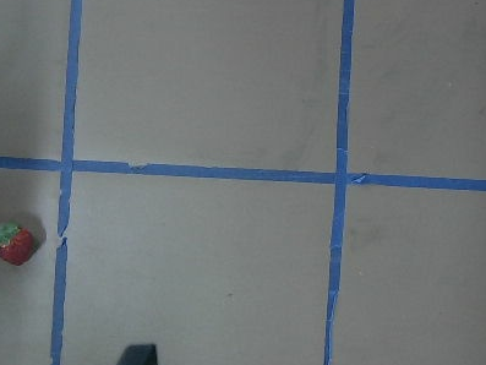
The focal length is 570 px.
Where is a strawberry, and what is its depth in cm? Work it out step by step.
Location: (11, 240)
Endpoints: (3, 257), (22, 228)
Size in pixels = sqrt((22 - 3)^2 + (257 - 228)^2) = 35 px
True size ≈ 2.8 cm
Depth = focal length * true size / size in pixels = 570 * 2.8 / 35 = 45.6 cm
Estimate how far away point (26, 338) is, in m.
0.50
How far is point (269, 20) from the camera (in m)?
0.51
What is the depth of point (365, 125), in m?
0.51
